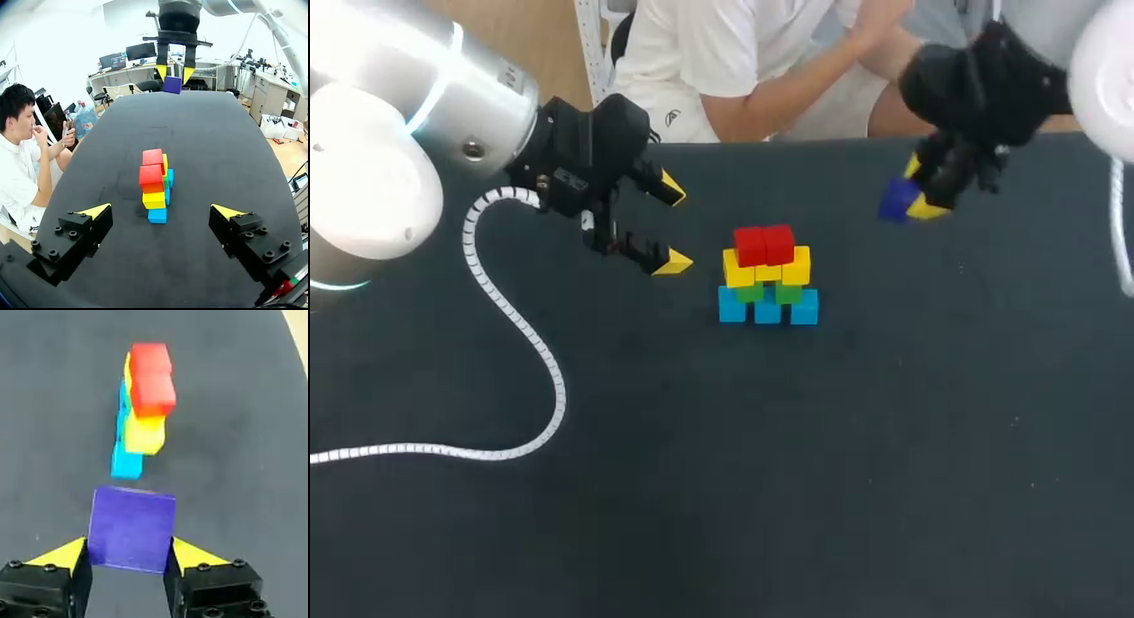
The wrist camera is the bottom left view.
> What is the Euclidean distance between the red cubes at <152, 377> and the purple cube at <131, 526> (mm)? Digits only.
158
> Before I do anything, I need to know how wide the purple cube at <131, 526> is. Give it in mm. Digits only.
28
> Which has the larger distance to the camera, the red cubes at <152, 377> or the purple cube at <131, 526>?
red cubes
